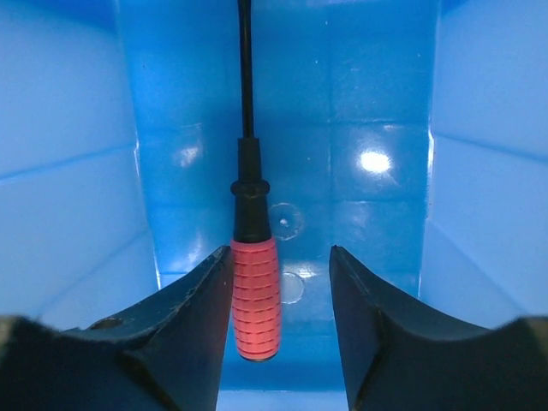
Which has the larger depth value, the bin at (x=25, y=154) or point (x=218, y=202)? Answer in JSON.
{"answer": "point (x=218, y=202)"}
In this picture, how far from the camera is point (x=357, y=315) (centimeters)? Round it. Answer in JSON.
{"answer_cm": 9}
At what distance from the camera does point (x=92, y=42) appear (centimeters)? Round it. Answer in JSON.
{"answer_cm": 13}
